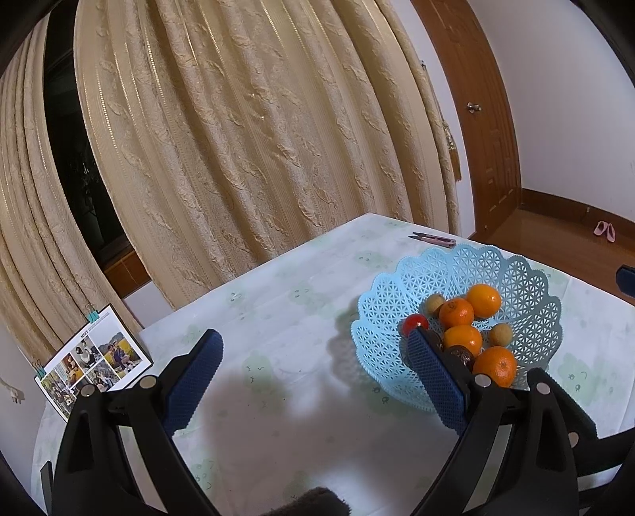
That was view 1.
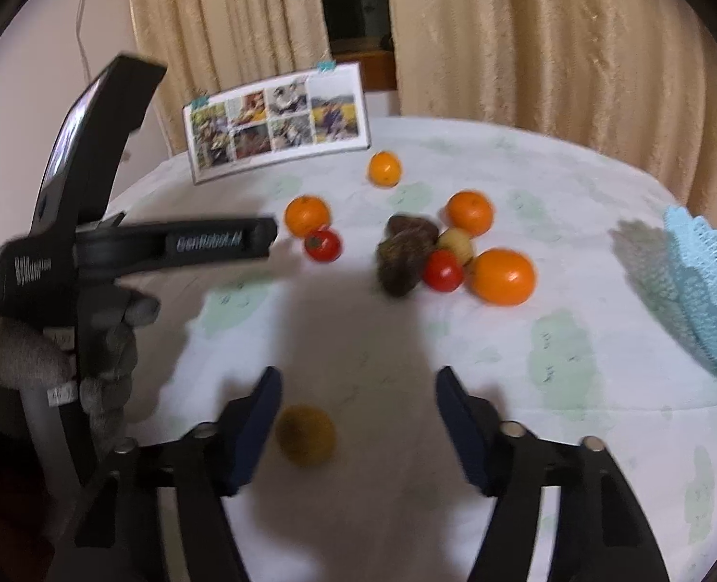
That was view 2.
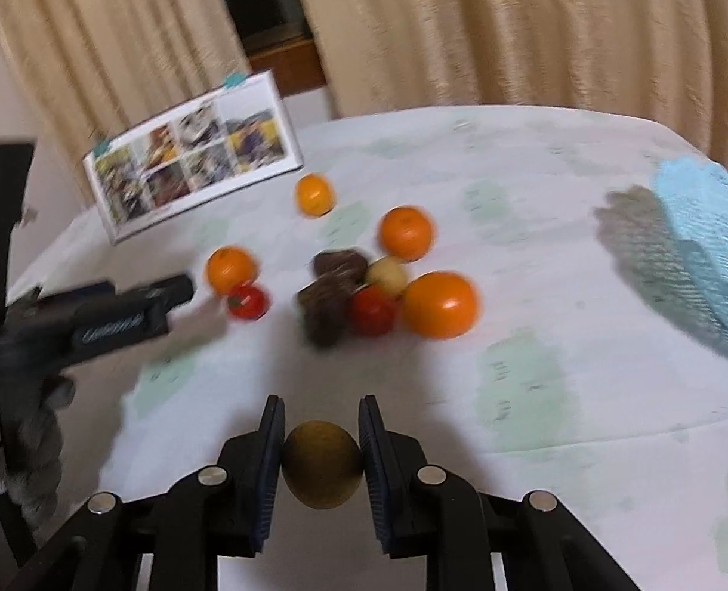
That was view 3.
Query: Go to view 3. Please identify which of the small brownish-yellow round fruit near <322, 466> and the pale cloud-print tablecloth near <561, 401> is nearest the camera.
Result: Going with the small brownish-yellow round fruit.
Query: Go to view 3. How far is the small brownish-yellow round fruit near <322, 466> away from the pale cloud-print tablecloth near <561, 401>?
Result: It comes to 12.1 cm.
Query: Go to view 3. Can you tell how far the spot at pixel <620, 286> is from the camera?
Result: Estimated at 19.6 cm.
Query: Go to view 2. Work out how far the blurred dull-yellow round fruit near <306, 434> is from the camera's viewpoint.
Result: Looks like 11.3 cm.
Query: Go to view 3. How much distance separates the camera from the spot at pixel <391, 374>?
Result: It's about 18.8 cm away.
